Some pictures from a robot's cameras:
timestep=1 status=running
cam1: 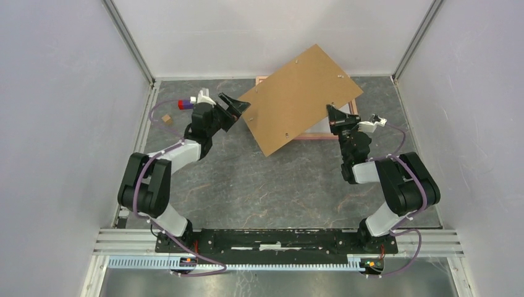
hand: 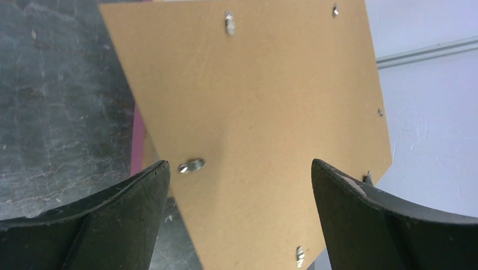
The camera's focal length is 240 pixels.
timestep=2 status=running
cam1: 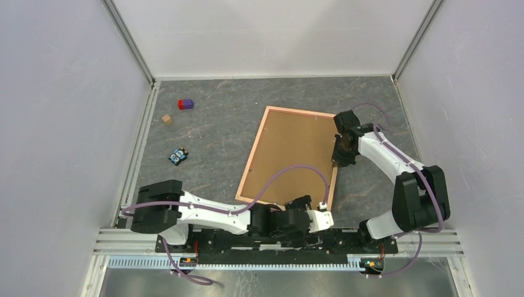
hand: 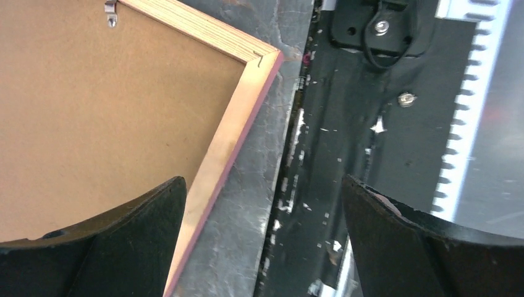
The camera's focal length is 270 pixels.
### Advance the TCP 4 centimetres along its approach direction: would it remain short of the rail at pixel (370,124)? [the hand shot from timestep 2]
yes

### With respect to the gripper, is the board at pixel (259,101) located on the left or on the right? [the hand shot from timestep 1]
Right, I think.

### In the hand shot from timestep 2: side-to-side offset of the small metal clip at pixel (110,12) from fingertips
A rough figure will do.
About 13 centimetres to the left.

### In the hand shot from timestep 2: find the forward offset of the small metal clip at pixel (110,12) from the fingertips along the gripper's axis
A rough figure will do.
Approx. 15 centimetres.

